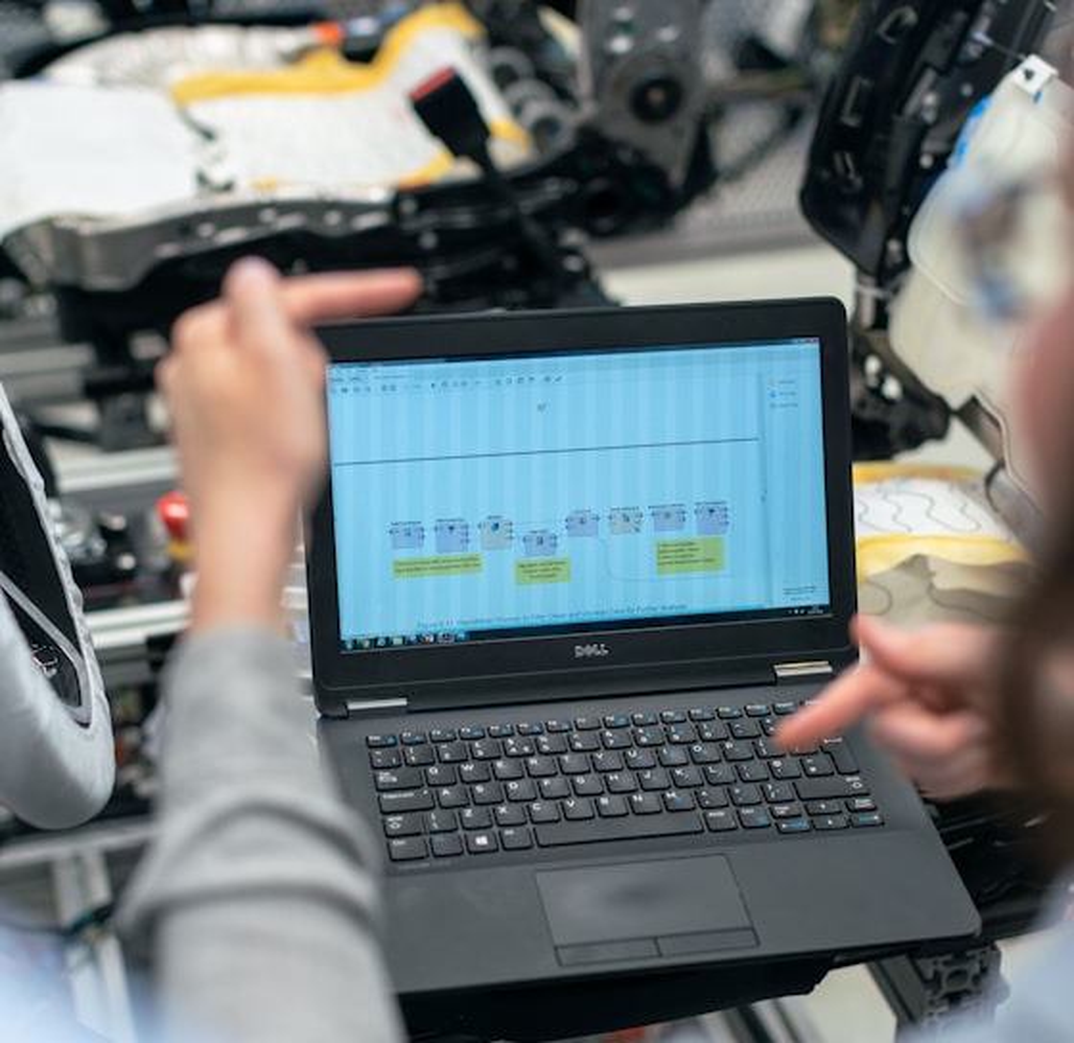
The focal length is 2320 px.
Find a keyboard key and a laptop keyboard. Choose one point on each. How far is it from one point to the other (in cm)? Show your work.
Keyboard key: at (616, 829), depth ≈ 120.9 cm
Laptop keyboard: at (608, 783), depth ≈ 123.3 cm
Difference across the image ≈ 2.2 cm
Depth difference = 123.3 − 120.9 = 2.4 cm
Distance = √(difference across the image² + depth difference²) = √(2.2² + 2.4²) = 3.3 cm
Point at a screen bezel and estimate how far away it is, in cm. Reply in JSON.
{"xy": [620, 647], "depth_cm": 129.0}
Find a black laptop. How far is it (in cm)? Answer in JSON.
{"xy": [607, 645], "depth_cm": 129.0}
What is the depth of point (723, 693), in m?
1.288
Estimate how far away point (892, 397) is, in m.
1.643
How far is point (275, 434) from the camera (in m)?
0.930
